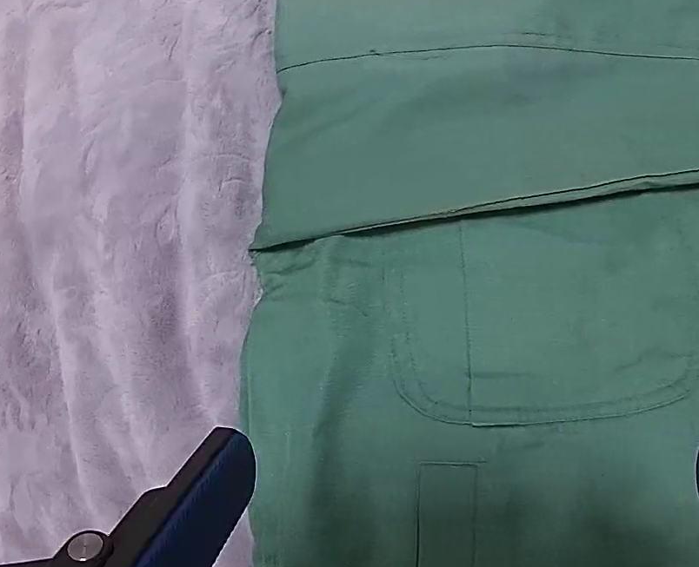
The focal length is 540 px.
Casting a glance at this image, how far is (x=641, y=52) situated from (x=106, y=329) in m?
0.316

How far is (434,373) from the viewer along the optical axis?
216mm

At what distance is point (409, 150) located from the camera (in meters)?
0.241

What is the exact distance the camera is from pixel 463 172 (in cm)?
23.4

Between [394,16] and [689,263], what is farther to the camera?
[394,16]

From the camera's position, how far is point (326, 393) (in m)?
0.217

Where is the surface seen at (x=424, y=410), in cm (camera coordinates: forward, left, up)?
(21.2, -2.9, -5.1)

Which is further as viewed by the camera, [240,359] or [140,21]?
[140,21]

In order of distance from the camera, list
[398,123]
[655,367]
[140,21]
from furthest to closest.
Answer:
[140,21]
[398,123]
[655,367]

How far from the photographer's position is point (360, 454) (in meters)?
0.212

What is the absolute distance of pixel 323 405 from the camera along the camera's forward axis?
0.216m

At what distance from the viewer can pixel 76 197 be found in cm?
29.4

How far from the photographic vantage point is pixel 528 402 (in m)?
0.205

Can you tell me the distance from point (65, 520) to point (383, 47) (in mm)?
302

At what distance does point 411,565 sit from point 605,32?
273mm

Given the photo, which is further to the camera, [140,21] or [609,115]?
[140,21]

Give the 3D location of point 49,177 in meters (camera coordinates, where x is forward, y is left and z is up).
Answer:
(0.303, 0.196, 0.065)

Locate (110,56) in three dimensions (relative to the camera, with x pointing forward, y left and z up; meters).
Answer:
(0.311, 0.166, 0.145)

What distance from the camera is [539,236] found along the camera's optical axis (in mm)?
223

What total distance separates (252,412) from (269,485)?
0.031m

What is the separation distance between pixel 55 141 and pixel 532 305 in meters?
0.305

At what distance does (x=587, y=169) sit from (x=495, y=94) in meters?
0.057

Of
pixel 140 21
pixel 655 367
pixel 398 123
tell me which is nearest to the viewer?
pixel 655 367
